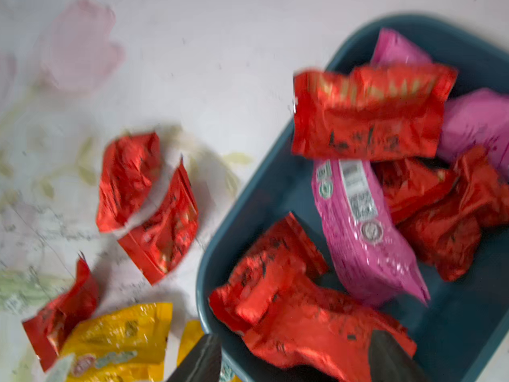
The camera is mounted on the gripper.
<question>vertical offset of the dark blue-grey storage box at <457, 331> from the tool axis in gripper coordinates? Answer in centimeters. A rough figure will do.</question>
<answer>6 centimeters down.</answer>
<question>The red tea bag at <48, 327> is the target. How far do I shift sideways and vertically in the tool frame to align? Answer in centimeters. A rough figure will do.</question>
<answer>21 centimeters left / 11 centimeters down.</answer>
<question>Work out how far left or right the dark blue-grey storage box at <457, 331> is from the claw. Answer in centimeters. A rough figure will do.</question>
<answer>11 centimeters right.</answer>
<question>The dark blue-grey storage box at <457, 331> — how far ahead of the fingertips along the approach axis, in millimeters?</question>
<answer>About 56 millimeters.</answer>
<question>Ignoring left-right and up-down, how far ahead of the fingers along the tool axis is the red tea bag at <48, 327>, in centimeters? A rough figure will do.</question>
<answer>About 9 centimeters.</answer>
